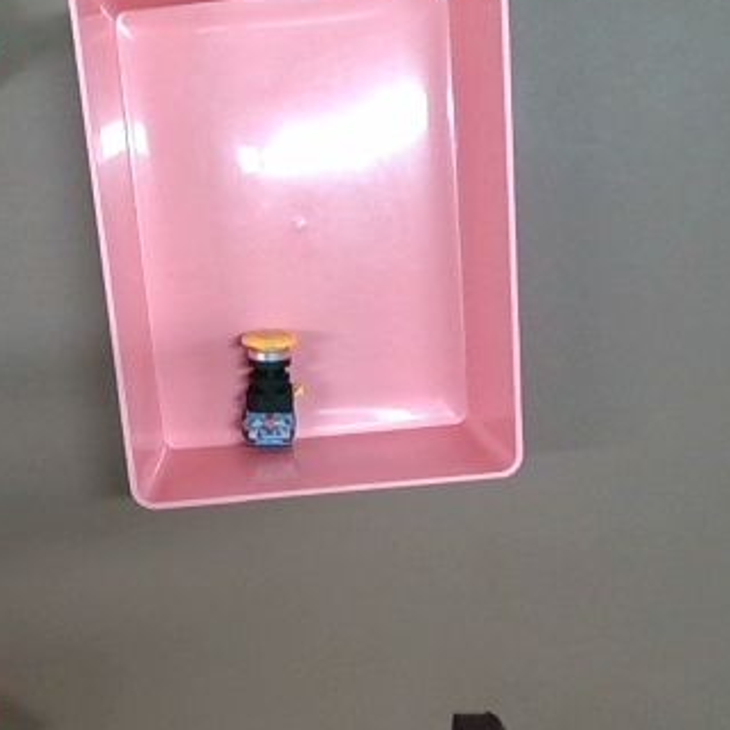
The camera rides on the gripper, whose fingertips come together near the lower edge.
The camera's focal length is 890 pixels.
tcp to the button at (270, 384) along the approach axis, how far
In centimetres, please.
around 44.6 cm
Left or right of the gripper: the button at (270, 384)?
right
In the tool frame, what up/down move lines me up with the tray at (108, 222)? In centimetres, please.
up: 12.7 cm
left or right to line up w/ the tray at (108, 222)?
left
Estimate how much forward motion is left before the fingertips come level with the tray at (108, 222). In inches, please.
around 15.1 in
